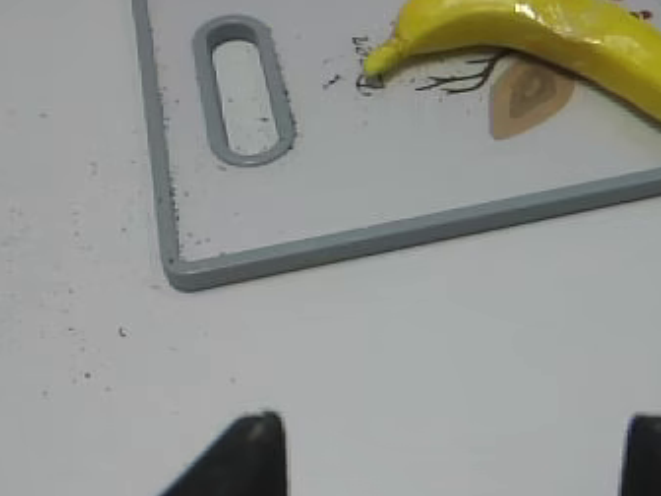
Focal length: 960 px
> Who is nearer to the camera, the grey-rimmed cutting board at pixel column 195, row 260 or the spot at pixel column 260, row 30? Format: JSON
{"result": "grey-rimmed cutting board at pixel column 195, row 260"}
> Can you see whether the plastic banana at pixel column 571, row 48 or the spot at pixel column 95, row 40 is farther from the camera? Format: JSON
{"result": "spot at pixel column 95, row 40"}
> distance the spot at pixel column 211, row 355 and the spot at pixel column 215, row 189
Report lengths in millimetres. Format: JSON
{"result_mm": 88}
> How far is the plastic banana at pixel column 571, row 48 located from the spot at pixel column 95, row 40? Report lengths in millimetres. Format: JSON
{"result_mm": 256}
